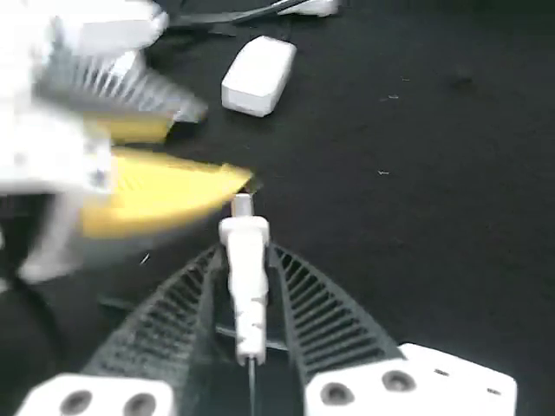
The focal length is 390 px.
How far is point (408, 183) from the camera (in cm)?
23.4
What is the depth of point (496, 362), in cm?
18.8
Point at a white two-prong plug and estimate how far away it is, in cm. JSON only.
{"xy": [243, 261], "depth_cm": 11.9}
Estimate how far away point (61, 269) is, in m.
0.101
